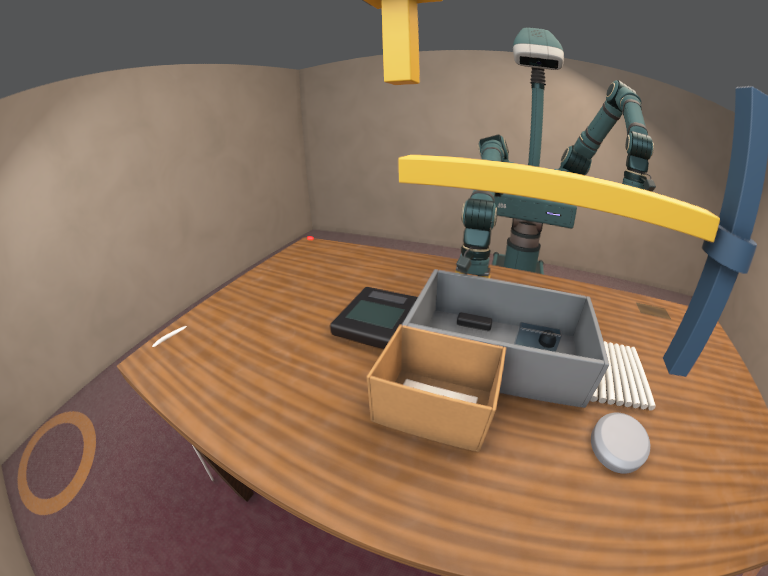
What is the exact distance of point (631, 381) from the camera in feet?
1.511

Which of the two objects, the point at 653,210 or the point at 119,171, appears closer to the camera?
the point at 653,210

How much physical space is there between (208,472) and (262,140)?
8.870 ft

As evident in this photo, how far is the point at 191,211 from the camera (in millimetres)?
2037

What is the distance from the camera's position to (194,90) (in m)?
1.709

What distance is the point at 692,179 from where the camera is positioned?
5.318 feet

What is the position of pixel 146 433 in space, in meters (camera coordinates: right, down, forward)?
(-1.224, 0.750, 1.131)

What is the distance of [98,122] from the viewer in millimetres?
1125

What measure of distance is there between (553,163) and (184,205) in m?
3.019

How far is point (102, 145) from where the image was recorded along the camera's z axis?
1.211m

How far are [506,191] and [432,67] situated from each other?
8.850 ft

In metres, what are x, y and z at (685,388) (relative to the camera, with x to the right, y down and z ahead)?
(0.667, 0.222, 0.422)

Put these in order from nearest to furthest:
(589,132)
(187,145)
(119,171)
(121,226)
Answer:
1. (589,132)
2. (119,171)
3. (121,226)
4. (187,145)

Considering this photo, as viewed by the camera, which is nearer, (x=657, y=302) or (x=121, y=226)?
(x=657, y=302)

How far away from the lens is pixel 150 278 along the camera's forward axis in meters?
1.801

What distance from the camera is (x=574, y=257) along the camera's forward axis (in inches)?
98.75

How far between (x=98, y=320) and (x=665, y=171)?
14.854 ft

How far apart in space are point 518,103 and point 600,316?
7.287 feet

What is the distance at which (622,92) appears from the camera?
2.044 ft

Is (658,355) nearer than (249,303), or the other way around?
(658,355)

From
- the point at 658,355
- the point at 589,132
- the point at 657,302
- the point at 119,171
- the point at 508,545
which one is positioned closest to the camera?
the point at 508,545

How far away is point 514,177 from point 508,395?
0.391 metres

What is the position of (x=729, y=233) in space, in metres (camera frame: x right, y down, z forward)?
(0.355, -0.056, 0.168)
